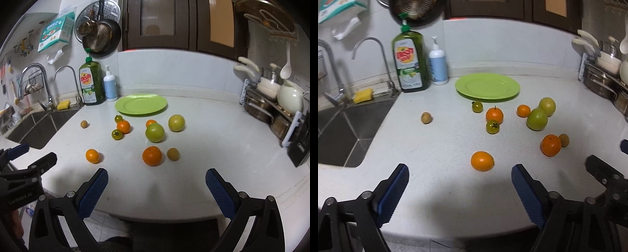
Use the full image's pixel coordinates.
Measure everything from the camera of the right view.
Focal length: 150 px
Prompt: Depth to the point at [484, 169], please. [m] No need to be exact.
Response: 0.23 metres

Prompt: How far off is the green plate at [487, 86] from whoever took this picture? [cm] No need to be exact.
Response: 50 centimetres

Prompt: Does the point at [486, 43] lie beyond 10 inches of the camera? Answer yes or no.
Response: yes

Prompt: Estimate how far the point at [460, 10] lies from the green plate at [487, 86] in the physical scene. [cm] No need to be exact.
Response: 37 centimetres

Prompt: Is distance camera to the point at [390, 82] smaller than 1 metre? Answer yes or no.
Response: yes

